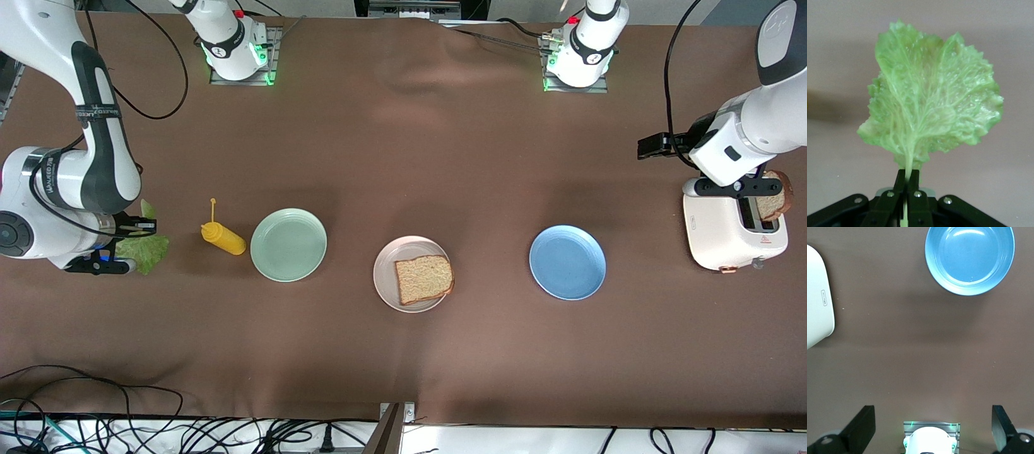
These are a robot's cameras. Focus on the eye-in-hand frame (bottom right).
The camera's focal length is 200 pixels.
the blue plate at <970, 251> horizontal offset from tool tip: Right by 0.064 m.
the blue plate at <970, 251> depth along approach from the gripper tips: 0.312 m.
